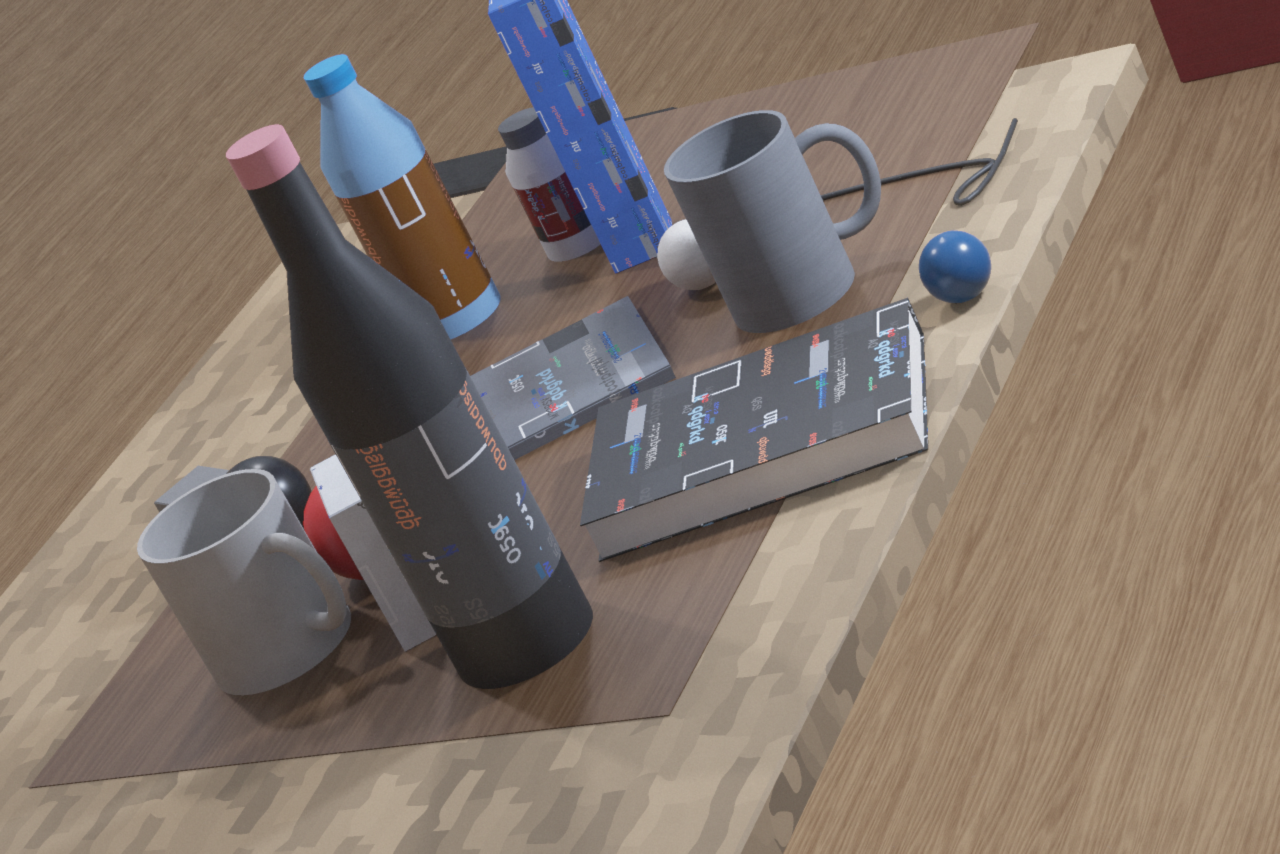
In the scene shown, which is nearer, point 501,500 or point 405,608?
point 501,500

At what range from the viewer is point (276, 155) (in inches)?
53.69

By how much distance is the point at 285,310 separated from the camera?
6.679 feet

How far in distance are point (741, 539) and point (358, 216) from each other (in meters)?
0.450

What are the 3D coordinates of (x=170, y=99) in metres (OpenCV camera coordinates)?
(-0.926, -0.646, 5.795)

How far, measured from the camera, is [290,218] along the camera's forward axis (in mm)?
1375

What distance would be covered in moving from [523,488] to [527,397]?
274mm

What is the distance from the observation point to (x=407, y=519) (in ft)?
4.683

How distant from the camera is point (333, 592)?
1536mm

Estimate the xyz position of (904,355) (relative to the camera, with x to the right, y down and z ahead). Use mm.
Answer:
(138, -37, 1536)

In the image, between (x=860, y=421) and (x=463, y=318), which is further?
(x=463, y=318)

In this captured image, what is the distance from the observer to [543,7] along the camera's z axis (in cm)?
176.4

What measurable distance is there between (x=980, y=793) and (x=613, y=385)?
119.1cm

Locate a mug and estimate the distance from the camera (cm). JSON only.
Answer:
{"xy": [245, 582], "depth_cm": 154.6}

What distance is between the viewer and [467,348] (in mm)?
1847

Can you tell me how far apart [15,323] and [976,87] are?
3454mm

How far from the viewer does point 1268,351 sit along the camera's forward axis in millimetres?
3229

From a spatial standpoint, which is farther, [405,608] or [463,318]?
[463,318]

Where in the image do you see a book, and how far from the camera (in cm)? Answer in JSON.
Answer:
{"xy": [757, 430], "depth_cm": 153.5}
